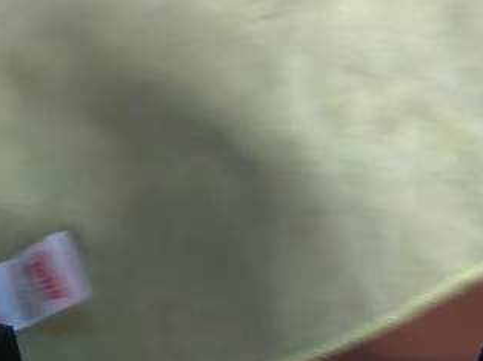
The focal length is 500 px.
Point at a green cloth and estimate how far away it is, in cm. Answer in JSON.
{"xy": [259, 88], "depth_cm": 19.6}
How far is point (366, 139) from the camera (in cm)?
20.4
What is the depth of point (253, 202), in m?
0.180
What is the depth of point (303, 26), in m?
0.213
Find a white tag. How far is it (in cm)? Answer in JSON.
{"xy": [9, 292], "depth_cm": 14.7}
